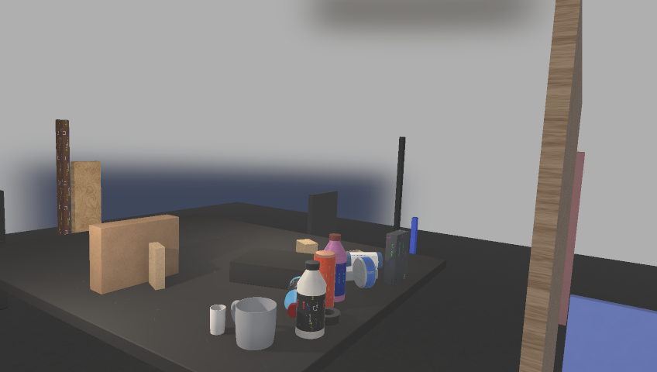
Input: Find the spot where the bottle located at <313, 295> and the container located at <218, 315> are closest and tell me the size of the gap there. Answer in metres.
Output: around 0.144 metres
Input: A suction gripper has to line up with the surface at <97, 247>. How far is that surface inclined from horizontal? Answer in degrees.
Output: around 90°
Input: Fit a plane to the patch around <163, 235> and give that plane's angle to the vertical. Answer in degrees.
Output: around 0°
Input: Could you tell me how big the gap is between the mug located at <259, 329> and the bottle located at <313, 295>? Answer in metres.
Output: around 0.047 metres
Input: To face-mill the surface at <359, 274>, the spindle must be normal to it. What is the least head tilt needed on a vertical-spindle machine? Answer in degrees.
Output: around 90°
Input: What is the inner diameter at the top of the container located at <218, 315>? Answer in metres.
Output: around 0.029 metres
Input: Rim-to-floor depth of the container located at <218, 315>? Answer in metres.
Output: around 0.044 metres
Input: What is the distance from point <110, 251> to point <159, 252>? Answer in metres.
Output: around 0.113 metres
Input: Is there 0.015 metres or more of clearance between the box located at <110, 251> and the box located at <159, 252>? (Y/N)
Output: N
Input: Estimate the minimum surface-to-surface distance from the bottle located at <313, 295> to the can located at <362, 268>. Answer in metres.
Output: around 0.252 metres
